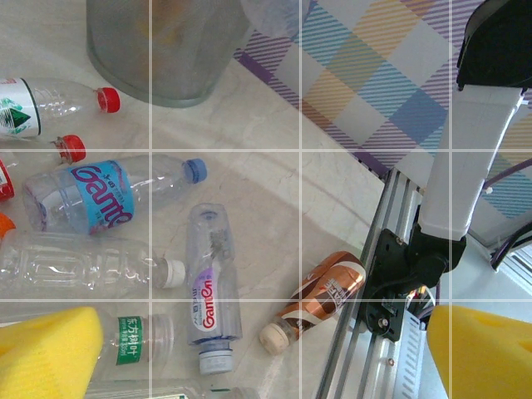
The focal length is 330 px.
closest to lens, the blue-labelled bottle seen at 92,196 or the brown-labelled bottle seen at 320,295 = the blue-labelled bottle
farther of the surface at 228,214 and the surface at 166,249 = the surface at 228,214
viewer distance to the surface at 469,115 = 13.1 inches
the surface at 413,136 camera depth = 27.5 inches
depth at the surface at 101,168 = 12.8 inches
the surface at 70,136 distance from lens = 14.1 inches
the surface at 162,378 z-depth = 11.1 inches
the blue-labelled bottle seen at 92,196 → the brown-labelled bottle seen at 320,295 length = 10.7 inches
